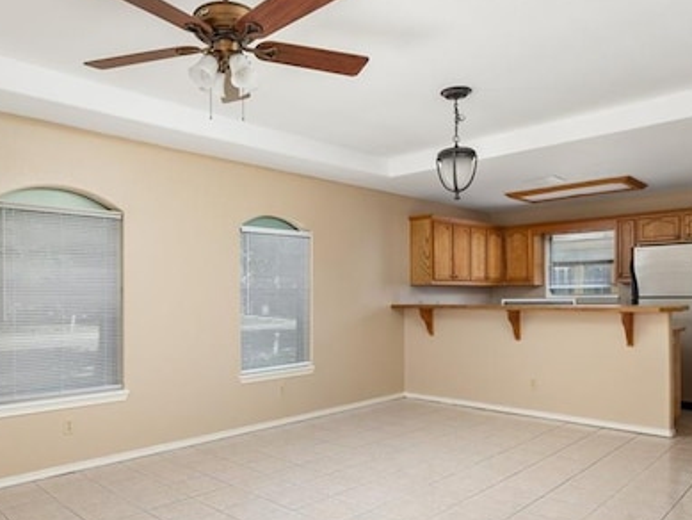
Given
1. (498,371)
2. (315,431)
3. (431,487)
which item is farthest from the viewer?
(498,371)

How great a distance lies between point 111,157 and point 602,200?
6006mm

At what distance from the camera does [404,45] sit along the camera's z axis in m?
3.29

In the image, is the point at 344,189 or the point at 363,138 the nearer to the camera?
the point at 363,138

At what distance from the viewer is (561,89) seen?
4045 millimetres

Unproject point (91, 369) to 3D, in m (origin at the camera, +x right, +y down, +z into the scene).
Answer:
(-1.94, 0.84, 4.06)

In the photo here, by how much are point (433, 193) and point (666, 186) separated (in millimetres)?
2611

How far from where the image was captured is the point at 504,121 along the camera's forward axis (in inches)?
188

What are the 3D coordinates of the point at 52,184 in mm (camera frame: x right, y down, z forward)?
(-2099, -534, 3870)

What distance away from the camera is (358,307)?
20.5 feet

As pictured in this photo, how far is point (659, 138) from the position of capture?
4644 millimetres

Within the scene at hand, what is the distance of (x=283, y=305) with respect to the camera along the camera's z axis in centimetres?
551

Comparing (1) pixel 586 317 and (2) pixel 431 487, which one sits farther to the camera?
(1) pixel 586 317

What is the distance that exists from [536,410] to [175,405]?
3.59 m

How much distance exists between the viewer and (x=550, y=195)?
269 inches

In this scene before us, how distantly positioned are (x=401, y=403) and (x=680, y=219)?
391cm

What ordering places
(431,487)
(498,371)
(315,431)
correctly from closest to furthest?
(431,487) → (315,431) → (498,371)

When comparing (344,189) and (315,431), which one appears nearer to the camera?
(315,431)

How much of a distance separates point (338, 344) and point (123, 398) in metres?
2.47

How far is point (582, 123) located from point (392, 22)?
7.69ft

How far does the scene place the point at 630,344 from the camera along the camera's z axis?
16.8 feet

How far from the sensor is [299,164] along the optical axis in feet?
17.3

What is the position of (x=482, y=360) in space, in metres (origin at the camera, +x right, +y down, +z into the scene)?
(1.49, 1.12, 6.10)
